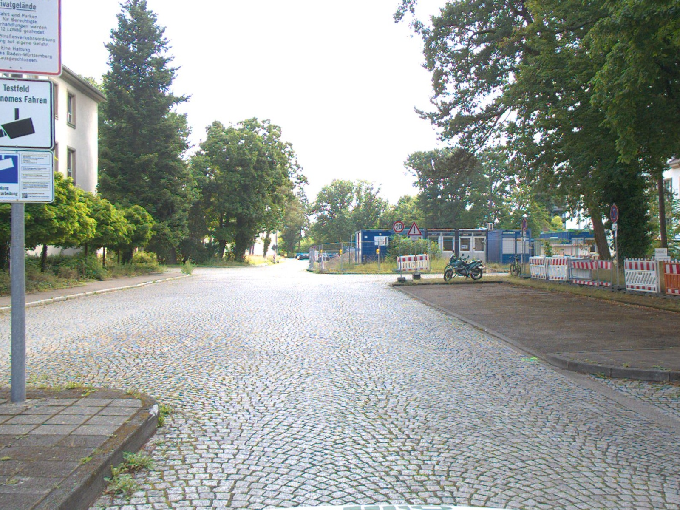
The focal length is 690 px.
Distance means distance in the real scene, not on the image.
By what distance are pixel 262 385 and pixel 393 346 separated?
421 cm

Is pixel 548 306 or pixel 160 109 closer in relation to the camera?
pixel 548 306

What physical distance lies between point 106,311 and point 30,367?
1011 centimetres

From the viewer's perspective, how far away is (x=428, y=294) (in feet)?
87.0

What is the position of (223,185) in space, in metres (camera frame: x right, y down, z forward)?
(-13.41, -7.67, 79.45)

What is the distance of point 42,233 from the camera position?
79.8ft

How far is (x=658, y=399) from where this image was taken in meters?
7.84

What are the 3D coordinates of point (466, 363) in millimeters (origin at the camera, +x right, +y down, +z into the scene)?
(1866, 1534, 10110)

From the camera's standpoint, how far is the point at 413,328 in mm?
14679

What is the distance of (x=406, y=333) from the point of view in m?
13.7

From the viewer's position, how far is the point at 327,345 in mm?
11464

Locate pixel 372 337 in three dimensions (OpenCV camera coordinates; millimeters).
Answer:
(595, 1462, 12726)

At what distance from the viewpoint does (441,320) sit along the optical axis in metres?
16.6

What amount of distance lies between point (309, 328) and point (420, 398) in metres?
6.57

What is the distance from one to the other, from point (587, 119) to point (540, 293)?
20.7 ft

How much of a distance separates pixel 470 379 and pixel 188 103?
1705 inches

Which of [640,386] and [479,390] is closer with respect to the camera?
[479,390]

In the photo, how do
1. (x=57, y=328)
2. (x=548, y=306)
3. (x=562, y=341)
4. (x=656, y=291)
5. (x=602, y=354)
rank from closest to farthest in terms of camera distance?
(x=602, y=354), (x=562, y=341), (x=57, y=328), (x=548, y=306), (x=656, y=291)

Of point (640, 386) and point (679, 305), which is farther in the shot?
point (679, 305)

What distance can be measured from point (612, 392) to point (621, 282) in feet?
57.9

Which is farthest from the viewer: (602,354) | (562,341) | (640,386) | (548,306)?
(548,306)

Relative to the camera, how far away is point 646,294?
842 inches

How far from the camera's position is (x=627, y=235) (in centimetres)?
2971
